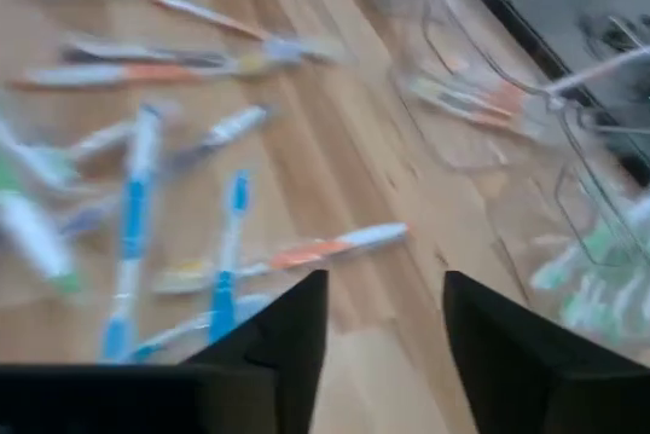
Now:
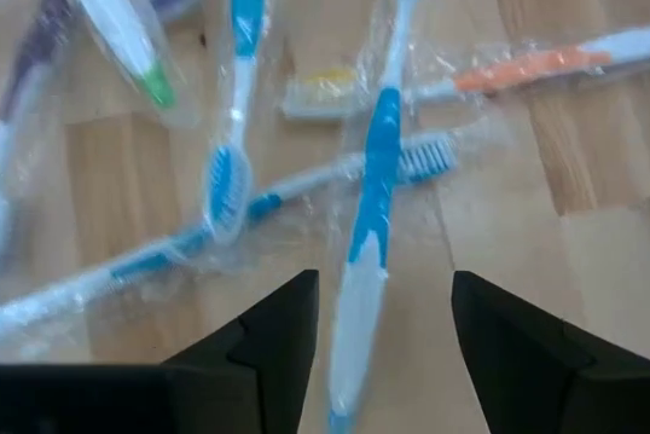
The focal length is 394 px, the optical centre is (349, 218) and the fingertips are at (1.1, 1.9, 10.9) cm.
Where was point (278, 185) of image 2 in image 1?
[155, 337]
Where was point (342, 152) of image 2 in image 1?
[196, 313]
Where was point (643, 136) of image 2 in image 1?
[379, 283]
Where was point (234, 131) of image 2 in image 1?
[122, 306]
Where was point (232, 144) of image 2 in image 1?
[120, 315]
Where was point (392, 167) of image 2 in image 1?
[228, 318]
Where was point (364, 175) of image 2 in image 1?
[210, 325]
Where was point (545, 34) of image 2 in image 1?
[317, 233]
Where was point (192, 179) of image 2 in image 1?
[88, 342]
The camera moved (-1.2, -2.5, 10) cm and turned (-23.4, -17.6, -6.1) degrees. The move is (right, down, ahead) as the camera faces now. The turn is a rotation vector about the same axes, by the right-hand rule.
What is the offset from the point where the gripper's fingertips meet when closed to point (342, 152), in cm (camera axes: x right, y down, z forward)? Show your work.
Same point in image 1: (196, 313)
Lens distortion: small, but the shift is too small to rely on once the turn is undone
Depth by eye ≈ 14.9 cm
Right of the camera = (x - centre x) × depth / focal length = (342 - 349) × 14.9 / 394 = -0.3 cm
Down from the camera = (y - centre y) × depth / focal length = (152 - 218) × 14.9 / 394 = -2.5 cm
From the fingertips = (right, down, depth) - fingertips = (-0.3, -2.5, 14.9) - (1.1, 1.9, 10.9) = (-1.4, -4.4, 4.0) cm
If I closed now, would that point be between the fingertips? no
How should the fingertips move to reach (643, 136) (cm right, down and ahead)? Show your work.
Same point in image 1: (379, 283)
Lens distortion: small
Without the rotation = (379, 283) rotated by (23.4, 17.6, 6.1) degrees = (512, 127)
Shift in x = 512 - 643 = -131 px
Pixels from centre = 512 - 349 = 163 px
Depth = (focal length × move right - pixels from centre × move ahead) / shift = (394 × (-1.2) - 163 × 10) / (-131) = (-472.8 - 1630) / (-131) = -2102.8 / (-131) = 16.1 cm
Right of the camera ≈ 12.2 cm
Down from the camera ≈ -3.4 cm
From the fingertips = (right, down, depth) - fingertips = (12.2, -3.4, 16.1) - (1.1, 1.9, 10.9) = (11.1, -5.3, 5.2) cm
If I closed now, would that point be between the fingertips? no
